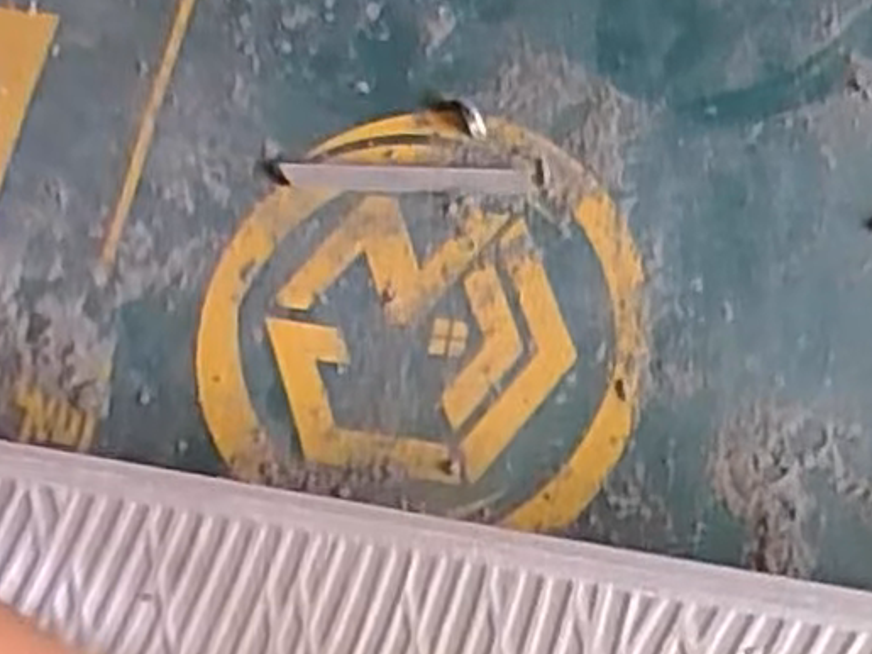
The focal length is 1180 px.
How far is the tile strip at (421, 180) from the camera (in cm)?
44.4
